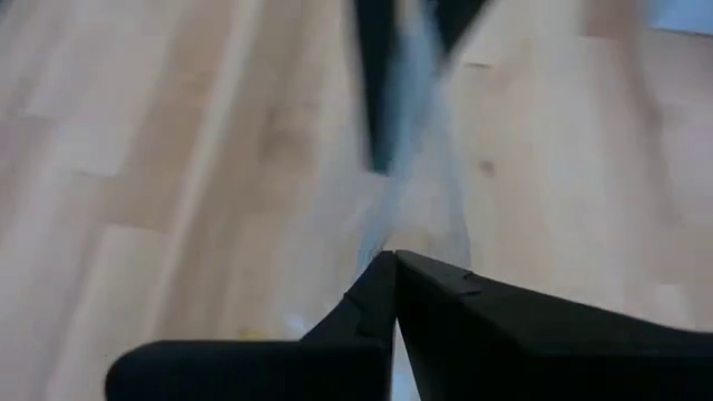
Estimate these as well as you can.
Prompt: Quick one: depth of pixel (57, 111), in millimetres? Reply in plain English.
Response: The distance from the camera to pixel (57, 111) is 264mm.

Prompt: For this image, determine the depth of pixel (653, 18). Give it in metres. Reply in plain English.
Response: Pixel (653, 18) has a depth from the camera of 0.330m.

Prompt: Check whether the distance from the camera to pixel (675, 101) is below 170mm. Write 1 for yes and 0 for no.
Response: 0

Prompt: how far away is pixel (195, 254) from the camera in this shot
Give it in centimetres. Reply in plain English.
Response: From the viewpoint of this photo, pixel (195, 254) is 23.5cm away.

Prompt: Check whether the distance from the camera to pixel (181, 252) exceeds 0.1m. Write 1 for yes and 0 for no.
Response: 1

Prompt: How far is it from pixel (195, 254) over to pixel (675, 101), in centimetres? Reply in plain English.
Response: Measured point to point, pixel (195, 254) and pixel (675, 101) are 40.4cm apart.

